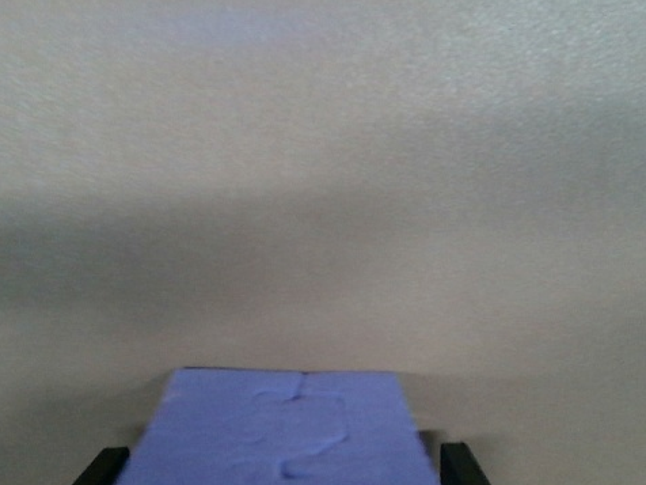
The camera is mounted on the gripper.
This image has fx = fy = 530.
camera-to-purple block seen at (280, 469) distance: 10.8cm
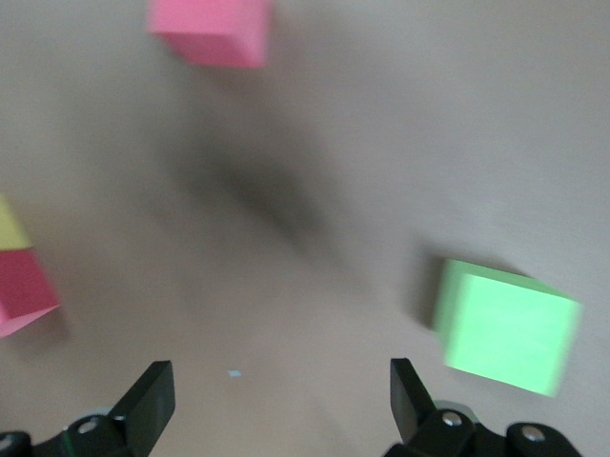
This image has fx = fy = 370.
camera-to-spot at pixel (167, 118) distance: 30.8cm
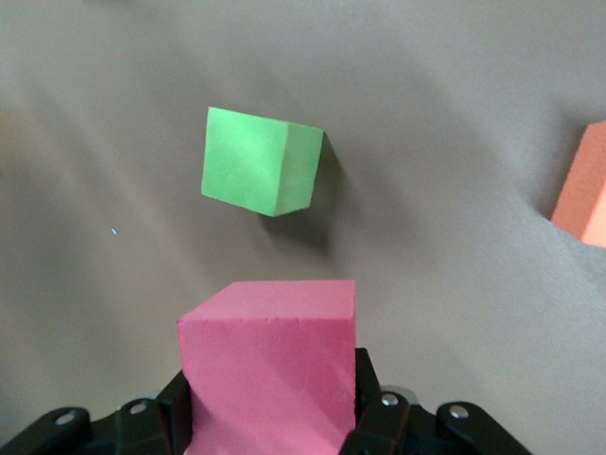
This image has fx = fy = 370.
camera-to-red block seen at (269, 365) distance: 11.9cm
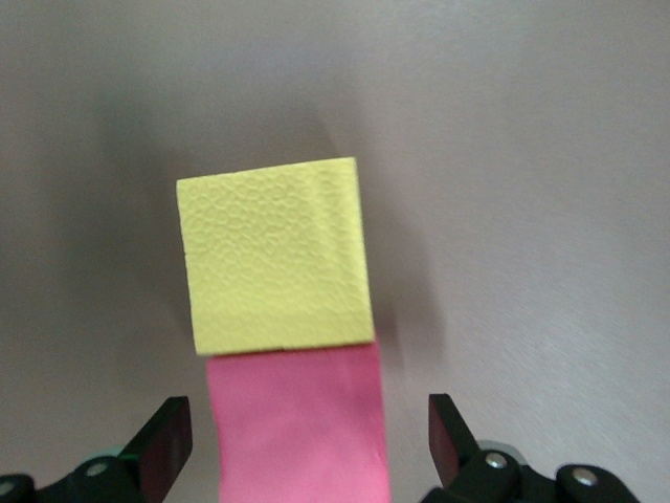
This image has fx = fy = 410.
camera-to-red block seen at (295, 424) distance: 13.8cm
